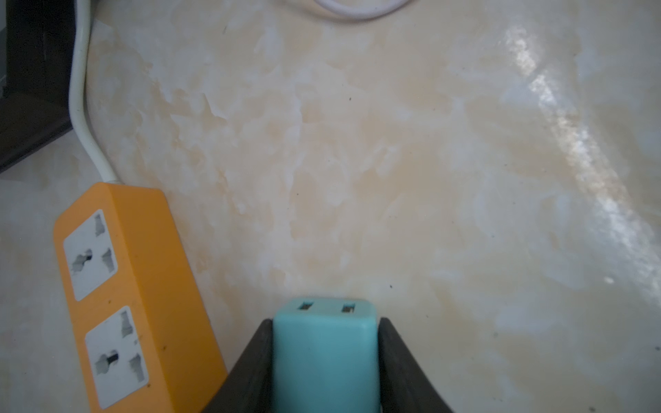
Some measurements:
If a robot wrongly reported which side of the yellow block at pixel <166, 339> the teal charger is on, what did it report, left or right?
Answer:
Left.
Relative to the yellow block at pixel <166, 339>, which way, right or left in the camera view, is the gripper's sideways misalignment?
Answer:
Right.
